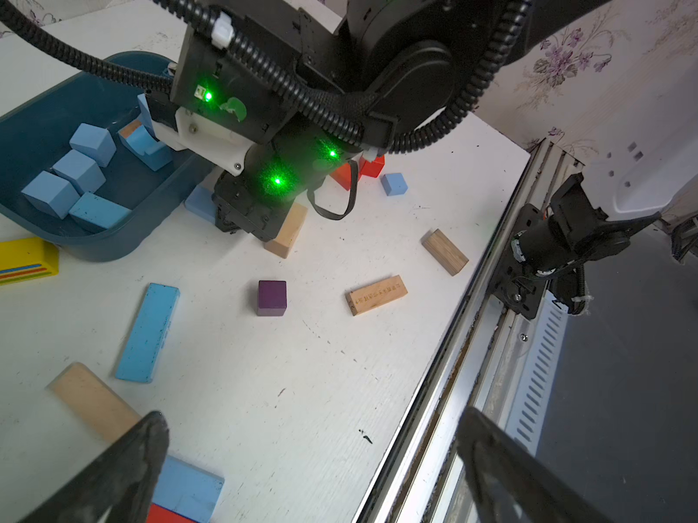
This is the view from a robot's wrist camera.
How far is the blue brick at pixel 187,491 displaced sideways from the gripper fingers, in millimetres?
left by 104 mm
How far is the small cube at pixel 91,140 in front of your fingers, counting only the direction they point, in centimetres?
about 29.4 cm
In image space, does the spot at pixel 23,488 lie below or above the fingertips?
below
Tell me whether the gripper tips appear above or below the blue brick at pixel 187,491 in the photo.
above
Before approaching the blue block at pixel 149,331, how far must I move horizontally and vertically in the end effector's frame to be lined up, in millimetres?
left by 158 mm, then down by 99 mm
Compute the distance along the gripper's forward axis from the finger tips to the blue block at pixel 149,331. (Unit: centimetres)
about 16.0 cm
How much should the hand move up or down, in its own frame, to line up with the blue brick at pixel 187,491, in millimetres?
down by 179 mm
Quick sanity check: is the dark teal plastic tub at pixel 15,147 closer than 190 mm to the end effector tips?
no
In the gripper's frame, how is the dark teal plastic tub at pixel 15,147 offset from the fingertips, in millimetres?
left by 304 mm, then up by 46 mm, then forward by 251 mm
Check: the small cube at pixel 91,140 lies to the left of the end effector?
yes
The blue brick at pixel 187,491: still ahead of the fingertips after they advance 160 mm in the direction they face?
no
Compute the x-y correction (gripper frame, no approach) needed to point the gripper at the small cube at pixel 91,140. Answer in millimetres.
left by 255 mm, then up by 48 mm
